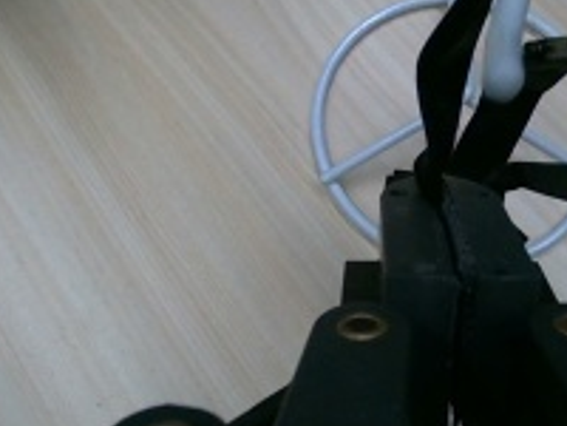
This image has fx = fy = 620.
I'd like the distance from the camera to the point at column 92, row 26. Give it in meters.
0.31
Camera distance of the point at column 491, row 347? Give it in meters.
0.08
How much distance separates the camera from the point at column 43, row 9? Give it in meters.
0.31
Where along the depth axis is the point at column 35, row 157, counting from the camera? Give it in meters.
0.29
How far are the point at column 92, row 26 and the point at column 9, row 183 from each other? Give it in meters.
0.08
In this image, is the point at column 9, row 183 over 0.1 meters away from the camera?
yes
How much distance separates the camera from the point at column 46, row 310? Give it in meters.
0.27
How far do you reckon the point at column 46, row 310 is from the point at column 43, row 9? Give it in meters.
0.15
